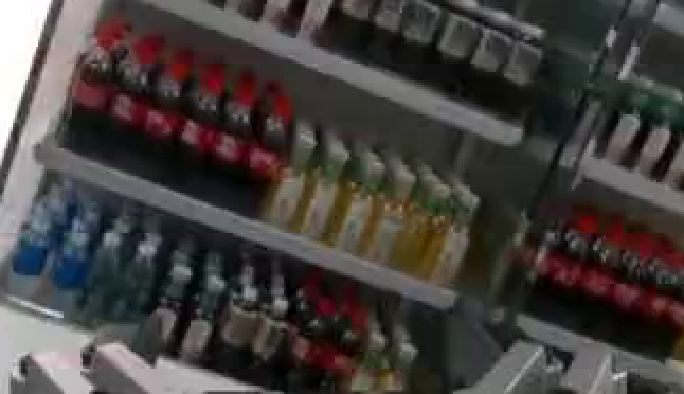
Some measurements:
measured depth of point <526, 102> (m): 1.5
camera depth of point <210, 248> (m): 1.5
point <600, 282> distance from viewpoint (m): 1.5
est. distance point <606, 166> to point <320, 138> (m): 0.6
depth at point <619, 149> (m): 1.5
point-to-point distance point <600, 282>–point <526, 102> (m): 0.4
